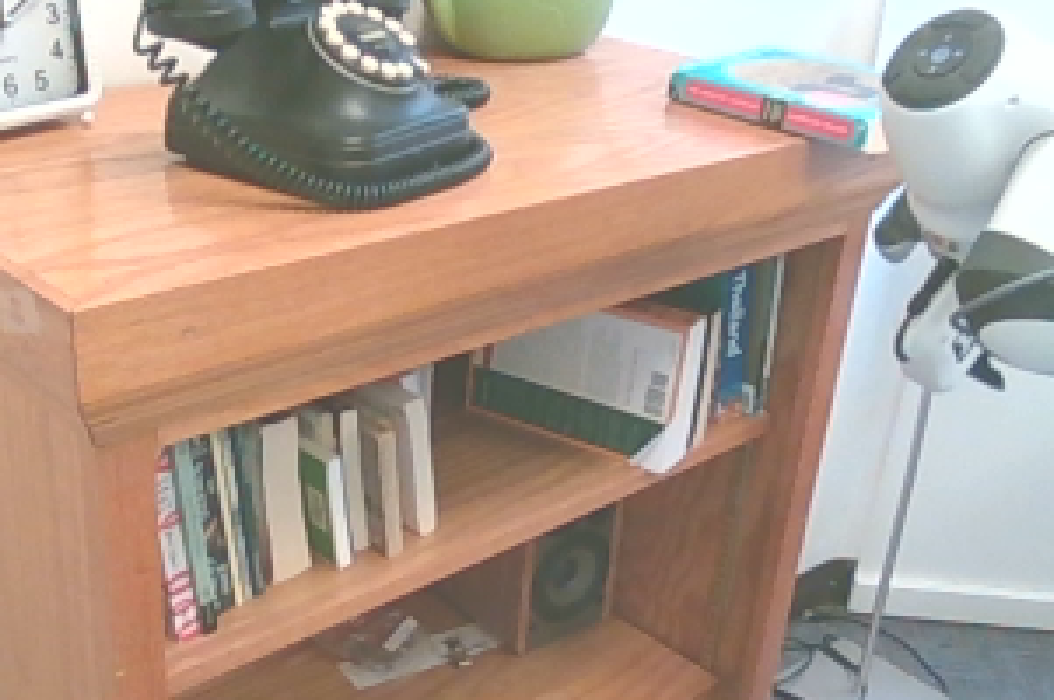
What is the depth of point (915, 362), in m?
0.938
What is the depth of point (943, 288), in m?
0.909
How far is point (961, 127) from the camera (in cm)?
77.0
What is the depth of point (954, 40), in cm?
77.6
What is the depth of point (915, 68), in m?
0.784
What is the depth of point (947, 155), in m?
0.790
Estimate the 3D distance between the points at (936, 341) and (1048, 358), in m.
0.156
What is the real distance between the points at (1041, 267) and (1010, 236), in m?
0.030
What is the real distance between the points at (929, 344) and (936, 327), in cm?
1.2
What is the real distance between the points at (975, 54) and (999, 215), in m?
0.088
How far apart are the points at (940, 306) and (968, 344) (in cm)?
4.6
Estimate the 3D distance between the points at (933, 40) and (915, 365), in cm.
23.6
